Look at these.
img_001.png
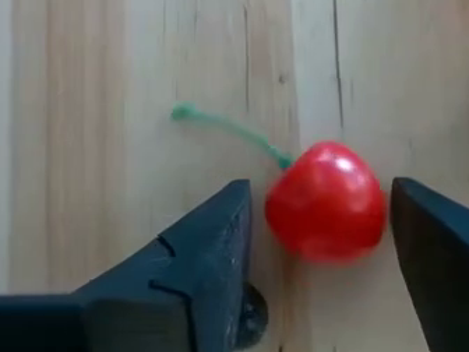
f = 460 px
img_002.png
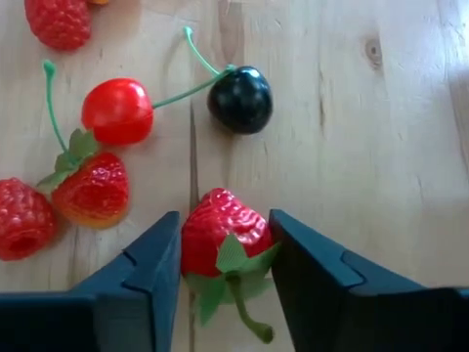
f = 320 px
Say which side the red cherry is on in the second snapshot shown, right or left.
left
